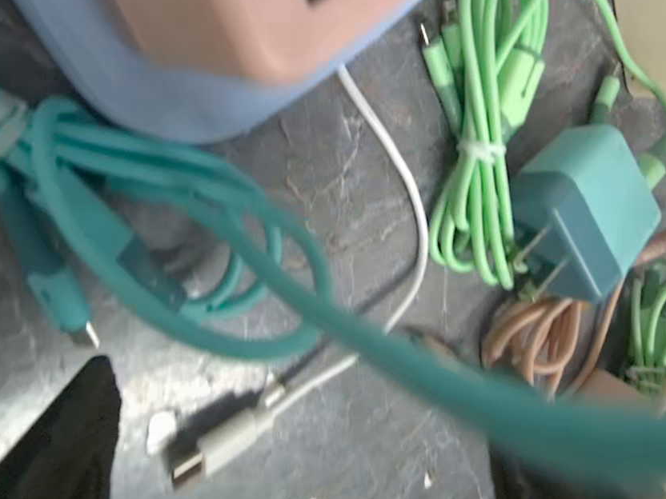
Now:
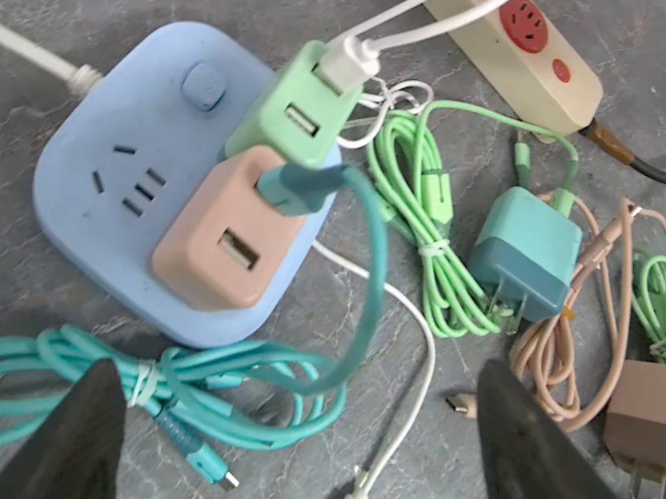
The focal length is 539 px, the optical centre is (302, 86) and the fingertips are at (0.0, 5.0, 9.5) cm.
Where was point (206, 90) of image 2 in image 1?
out of view
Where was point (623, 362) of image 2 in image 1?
[591, 369]
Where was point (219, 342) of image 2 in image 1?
[151, 129]
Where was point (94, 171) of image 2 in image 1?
out of view
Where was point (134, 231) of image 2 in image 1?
out of view
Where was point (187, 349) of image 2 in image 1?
[92, 114]
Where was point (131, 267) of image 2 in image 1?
out of view
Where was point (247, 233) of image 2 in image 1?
out of view
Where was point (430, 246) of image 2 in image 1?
[481, 145]
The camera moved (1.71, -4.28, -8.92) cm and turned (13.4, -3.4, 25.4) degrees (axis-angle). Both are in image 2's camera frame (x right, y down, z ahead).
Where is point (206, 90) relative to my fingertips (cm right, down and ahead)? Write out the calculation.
Match in image 1: out of view, so can't triangulate
Depth by eye ≈ 20.6 cm
Right of the camera = (x - centre x) * depth / focal length = (206 - 302) * 20.6 / 539 = -3.7 cm
Down from the camera = (y - centre y) * depth / focal length = (90 - 86) * 20.6 / 539 = 0.2 cm
From the fingertips = (right, down, depth) - fingertips = (-3.7, 0.2, 20.6) - (0.0, 5.0, 9.5) = (-3.7, -4.8, 11.1) cm
Would the fingertips close on that exact spot? no
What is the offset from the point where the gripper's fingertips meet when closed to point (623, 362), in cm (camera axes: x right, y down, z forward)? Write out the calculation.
Match in image 1: (591, 369)
Lens distortion: small
Without the rotation = (591, 369) rotated by (-13.4, 3.4, -25.4) degrees = (820, 367)
Disparity in x = 820 - 623 = 197 px
Pixels from centre = 820 - 302 = 518 px
Depth = (focal length * move right - pixels from centre * move ahead) / disparity = (539 * 1.71 - 518 * (-8.92)) / 197 = (921.69 - (-4620.56)) / 197 = 5542.25 / 197 = 28.1 cm
Right of the camera ≈ 16.7 cm
Down from the camera ≈ 13.5 cm
From the fingertips = (right, down, depth) - fingertips = (16.7, 13.5, 28.1) - (0.0, 5.0, 9.5) = (16.7, 8.5, 18.6) cm
Would the fingertips close on that exact spot? no
